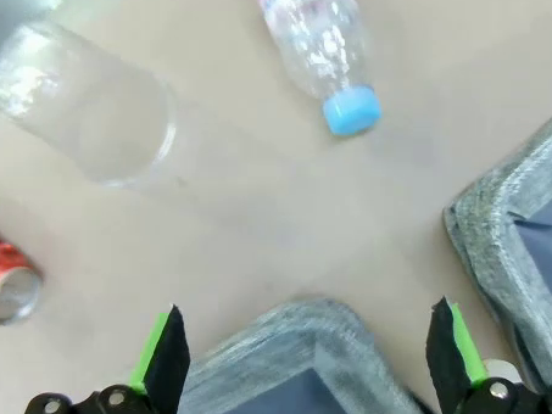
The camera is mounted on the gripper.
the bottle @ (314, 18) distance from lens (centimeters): 24.4
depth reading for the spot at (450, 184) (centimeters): 26.1
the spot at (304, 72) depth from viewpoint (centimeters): 26.6
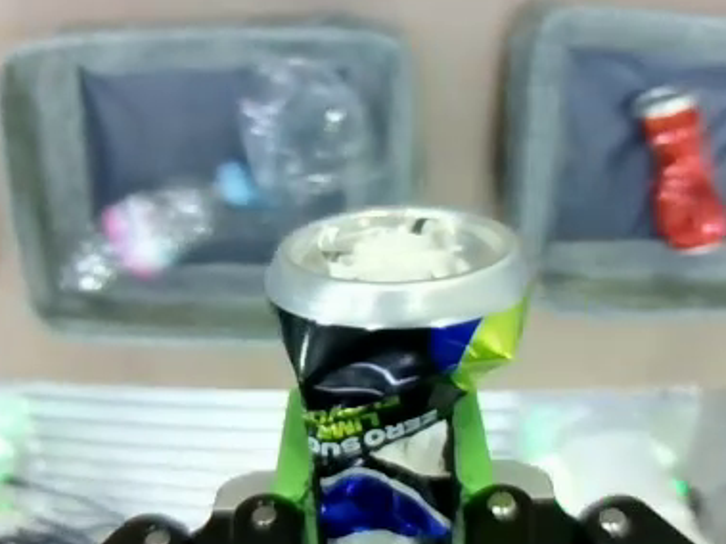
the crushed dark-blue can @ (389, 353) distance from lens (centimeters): 11.0
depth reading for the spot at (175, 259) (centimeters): 55.5
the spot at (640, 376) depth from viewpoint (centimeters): 61.6
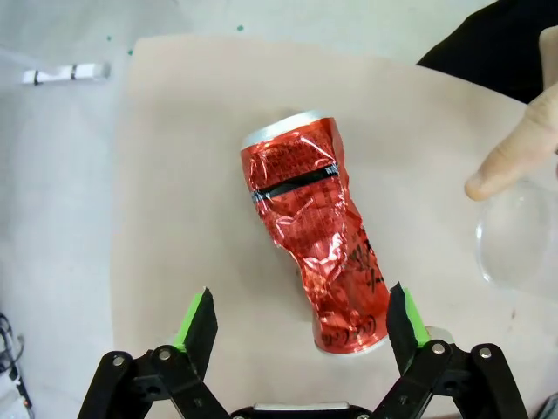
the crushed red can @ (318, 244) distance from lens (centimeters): 15.1
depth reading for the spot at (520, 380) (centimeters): 21.5
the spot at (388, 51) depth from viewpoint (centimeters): 101.0
